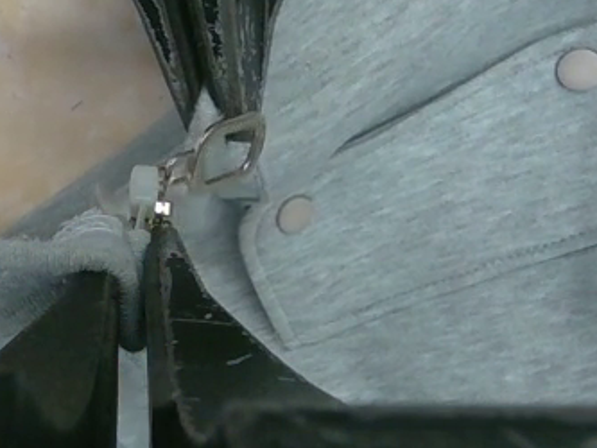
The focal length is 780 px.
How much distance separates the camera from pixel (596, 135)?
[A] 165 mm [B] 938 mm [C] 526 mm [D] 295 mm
[D]
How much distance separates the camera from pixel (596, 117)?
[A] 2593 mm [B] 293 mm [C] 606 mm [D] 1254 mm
[B]
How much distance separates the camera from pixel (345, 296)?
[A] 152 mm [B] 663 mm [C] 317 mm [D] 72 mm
[C]
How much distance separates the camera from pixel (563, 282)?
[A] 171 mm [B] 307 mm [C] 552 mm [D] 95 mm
[B]
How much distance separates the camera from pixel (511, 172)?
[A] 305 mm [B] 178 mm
[A]
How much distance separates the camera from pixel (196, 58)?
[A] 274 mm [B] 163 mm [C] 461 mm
[B]
